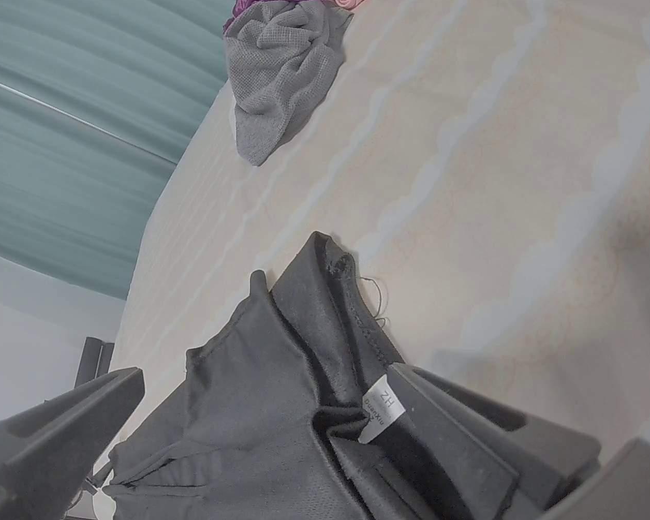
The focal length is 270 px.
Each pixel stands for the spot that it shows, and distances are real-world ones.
**Question:** Find the distance between the spot at pixel column 46, row 196 and the spot at pixel column 363, row 275. Round it.
**Answer:** 222 cm

**Question:** Tell me if the spot at pixel column 264, row 298 is farther away than the spot at pixel column 363, row 275.
**Answer:** yes

**Question:** Give me the depth of the spot at pixel column 246, row 38. Round it.
**Answer:** 24 cm

**Question:** Please compute the straight-line distance between the spot at pixel column 196, row 63 and the spot at pixel column 95, row 258. Round it.
**Answer:** 179 cm

**Question:** What's farther from the viewpoint: the spot at pixel column 398, row 318 or the spot at pixel column 196, row 63?
**Answer:** the spot at pixel column 196, row 63

**Question:** How much distance lies between the spot at pixel column 246, row 38 and the spot at pixel column 398, row 318, point to point? Round it.
**Answer:** 33 cm

**Question:** How do the spot at pixel column 95, row 258 and the spot at pixel column 46, row 196 compare, which is closer to the camera?
**Answer:** the spot at pixel column 46, row 196

